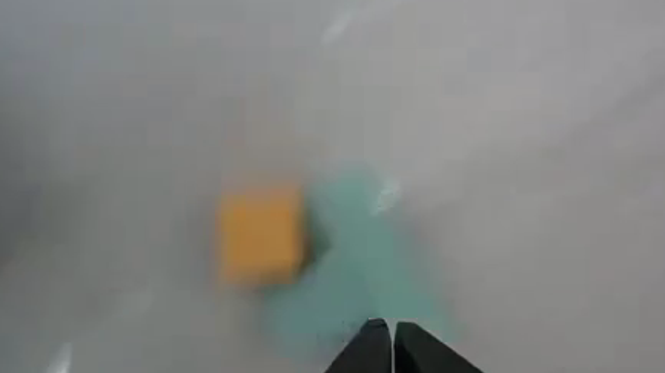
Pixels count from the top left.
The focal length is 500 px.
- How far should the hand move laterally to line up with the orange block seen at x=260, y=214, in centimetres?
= left: 4.5
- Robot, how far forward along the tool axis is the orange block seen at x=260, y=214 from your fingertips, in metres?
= 0.092
